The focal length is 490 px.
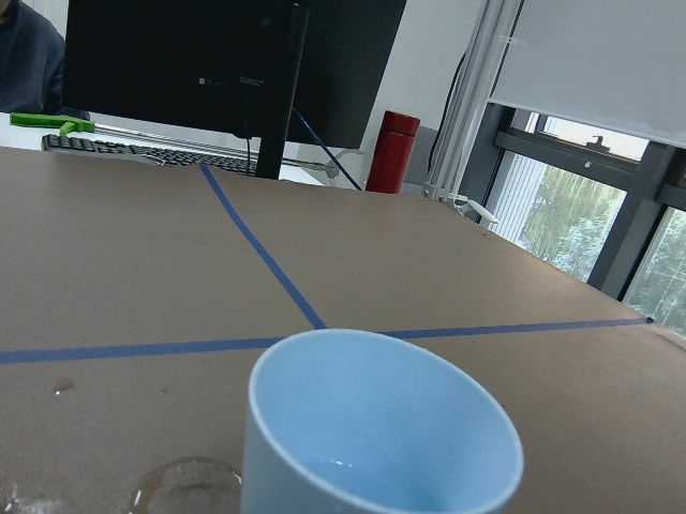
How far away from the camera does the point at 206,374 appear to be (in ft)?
0.88

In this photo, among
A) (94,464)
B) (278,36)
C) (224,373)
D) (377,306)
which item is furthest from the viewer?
(278,36)

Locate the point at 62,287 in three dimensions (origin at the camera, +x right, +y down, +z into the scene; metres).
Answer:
(-0.177, 0.020, 0.312)

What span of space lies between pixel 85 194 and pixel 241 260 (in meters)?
0.18

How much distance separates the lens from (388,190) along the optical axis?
34.10 inches

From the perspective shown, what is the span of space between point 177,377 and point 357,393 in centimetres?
12.8

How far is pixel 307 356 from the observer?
0.16 metres

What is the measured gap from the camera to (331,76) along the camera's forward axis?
0.86 meters

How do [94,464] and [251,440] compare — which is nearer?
[251,440]

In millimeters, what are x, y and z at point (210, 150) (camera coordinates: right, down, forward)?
(-328, -259, 1222)

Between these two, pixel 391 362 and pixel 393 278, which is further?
pixel 393 278

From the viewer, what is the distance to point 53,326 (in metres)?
0.28

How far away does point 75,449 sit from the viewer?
8.03 inches

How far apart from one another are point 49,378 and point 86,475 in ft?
0.21

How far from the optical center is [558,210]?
2.25m

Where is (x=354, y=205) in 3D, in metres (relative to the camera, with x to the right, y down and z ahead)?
(0.015, -0.069, 0.677)

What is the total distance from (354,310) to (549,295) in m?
0.26

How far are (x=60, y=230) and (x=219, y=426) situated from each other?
24.1 cm

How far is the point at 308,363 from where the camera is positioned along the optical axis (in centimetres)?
16.5

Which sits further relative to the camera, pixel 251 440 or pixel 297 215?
pixel 297 215

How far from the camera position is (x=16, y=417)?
0.693ft

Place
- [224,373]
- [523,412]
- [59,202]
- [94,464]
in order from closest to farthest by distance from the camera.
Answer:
[94,464]
[224,373]
[523,412]
[59,202]

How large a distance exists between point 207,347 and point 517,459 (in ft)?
0.67
